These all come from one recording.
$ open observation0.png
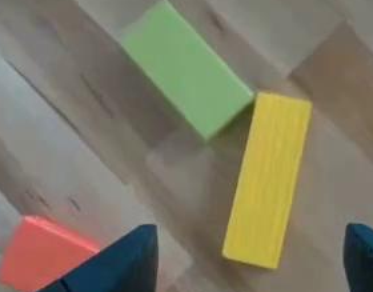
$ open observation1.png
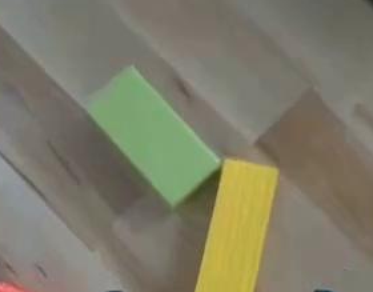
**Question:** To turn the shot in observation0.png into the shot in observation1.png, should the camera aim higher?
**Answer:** Yes

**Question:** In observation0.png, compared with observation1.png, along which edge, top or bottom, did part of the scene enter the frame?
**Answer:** Bottom

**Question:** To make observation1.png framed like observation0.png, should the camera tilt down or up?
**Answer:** Down

